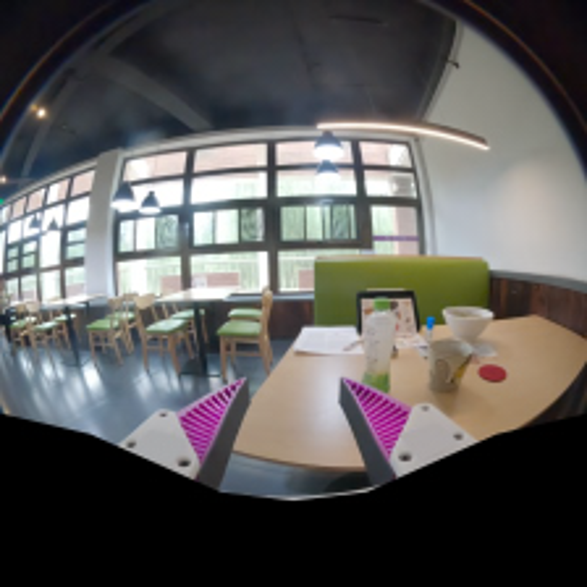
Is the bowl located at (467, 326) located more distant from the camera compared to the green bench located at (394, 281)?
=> no
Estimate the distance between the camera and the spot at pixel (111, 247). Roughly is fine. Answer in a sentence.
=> The camera sees the spot at pixel (111, 247) at a depth of 3.1 metres.
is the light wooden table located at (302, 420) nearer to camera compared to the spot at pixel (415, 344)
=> yes
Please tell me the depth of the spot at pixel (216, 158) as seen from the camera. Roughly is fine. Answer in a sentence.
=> Measured from the camera, the spot at pixel (216, 158) is 3.5 metres away.
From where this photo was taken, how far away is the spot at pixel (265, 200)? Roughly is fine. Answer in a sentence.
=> Looking through the camera, the spot at pixel (265, 200) is about 3.7 metres away.
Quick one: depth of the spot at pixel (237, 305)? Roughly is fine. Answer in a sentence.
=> As far as I can tell, the spot at pixel (237, 305) is 3.1 metres from the camera.
